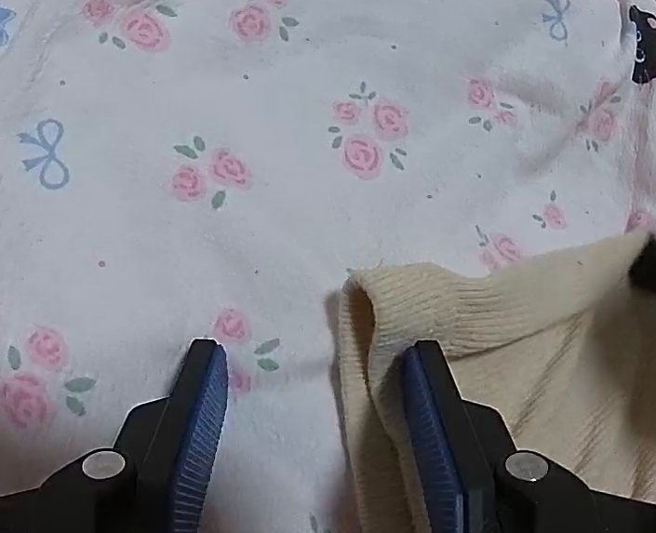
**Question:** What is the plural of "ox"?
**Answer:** Oxen

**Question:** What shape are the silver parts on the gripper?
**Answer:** Round

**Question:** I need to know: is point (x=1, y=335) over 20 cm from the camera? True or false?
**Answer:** false

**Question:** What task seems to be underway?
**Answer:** Picking up or folding a garment

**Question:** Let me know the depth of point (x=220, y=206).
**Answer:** about 13.3 cm

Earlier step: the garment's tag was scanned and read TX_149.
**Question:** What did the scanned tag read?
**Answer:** TX_149

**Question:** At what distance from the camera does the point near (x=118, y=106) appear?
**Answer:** about 13.4 cm

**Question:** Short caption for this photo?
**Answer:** Gripper reaching for cream knit fabric

